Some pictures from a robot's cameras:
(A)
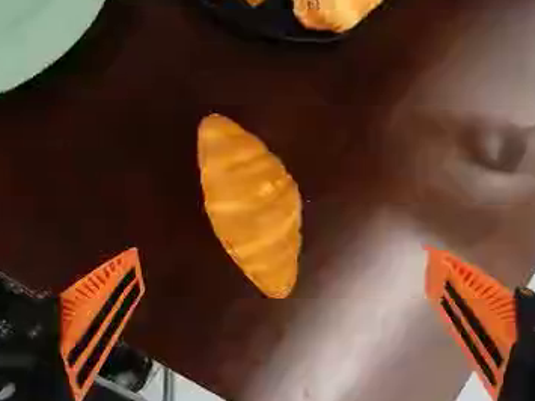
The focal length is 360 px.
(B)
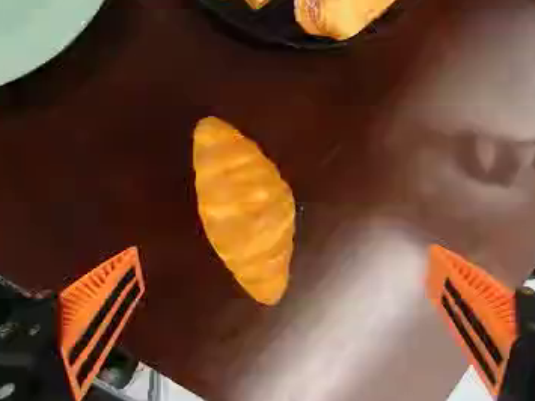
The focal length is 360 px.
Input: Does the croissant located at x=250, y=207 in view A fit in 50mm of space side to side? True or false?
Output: False
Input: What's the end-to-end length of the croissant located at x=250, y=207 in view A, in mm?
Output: 129
